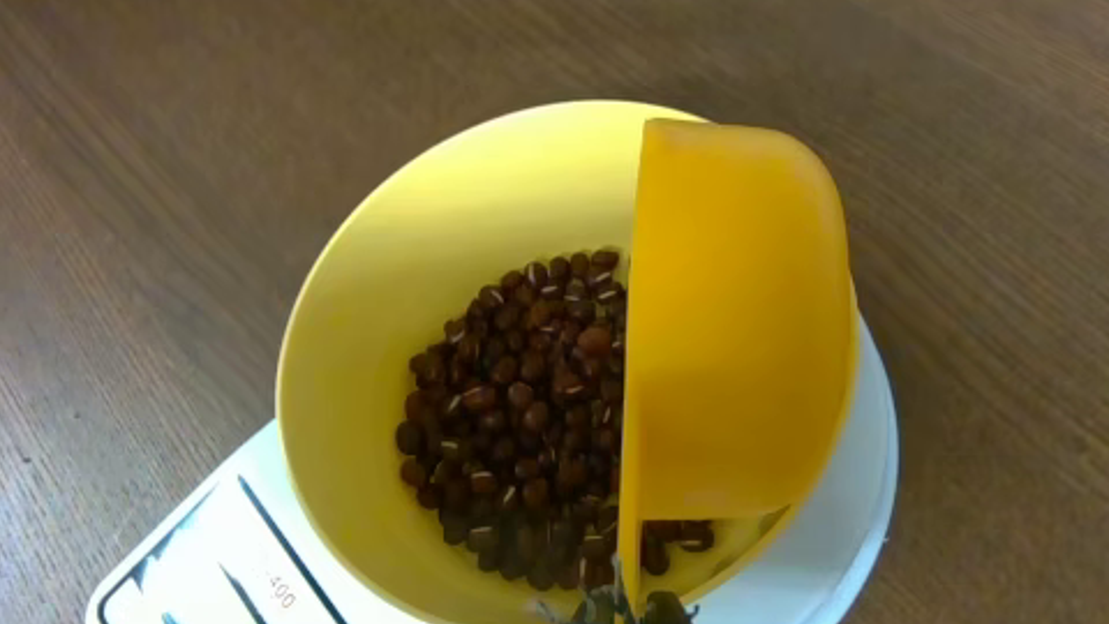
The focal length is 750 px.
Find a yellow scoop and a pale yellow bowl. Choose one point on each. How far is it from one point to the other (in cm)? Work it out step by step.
Yellow scoop: pixel (742, 352), depth ≈ 10.5 cm
Pale yellow bowl: pixel (516, 195), depth ≈ 18.8 cm
Offset across the image ≈ 6.0 cm
Depth offset = 18.8 - 10.5 = 8.3 cm
Total distance = √(offset across the image² + depth offset²) = √(6.0² + 8.3²) = 10.2 cm
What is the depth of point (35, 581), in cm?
23.6
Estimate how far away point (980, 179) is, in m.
0.254
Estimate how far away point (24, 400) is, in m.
0.265
